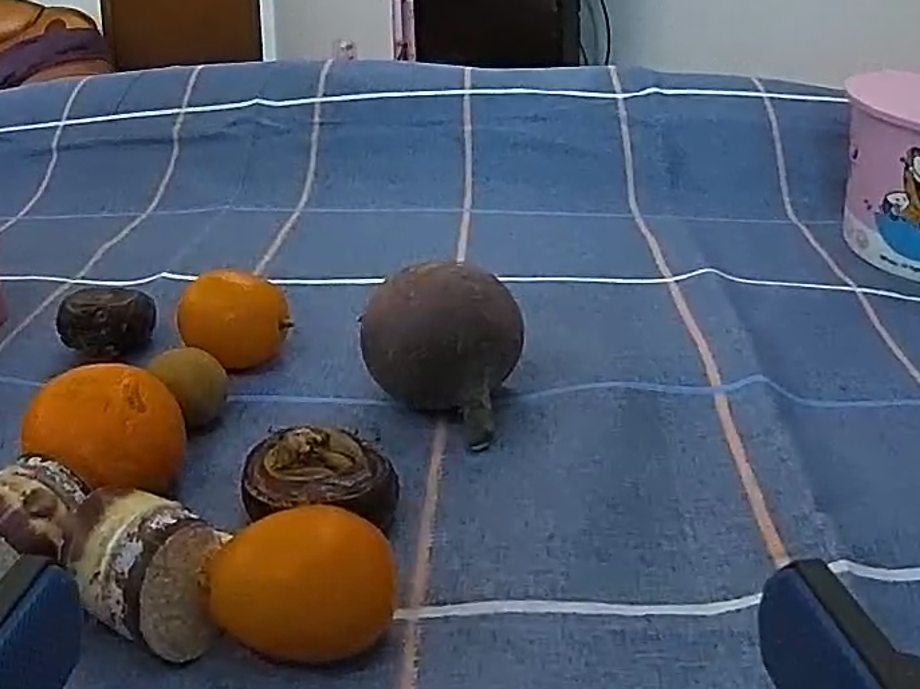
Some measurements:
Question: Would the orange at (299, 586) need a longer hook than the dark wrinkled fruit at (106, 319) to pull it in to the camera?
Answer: No.

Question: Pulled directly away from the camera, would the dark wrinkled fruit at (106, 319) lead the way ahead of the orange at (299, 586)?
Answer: Yes.

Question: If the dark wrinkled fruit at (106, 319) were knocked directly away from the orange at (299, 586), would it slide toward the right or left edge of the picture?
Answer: Left.

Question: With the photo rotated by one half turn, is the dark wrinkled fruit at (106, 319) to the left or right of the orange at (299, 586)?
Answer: Right.

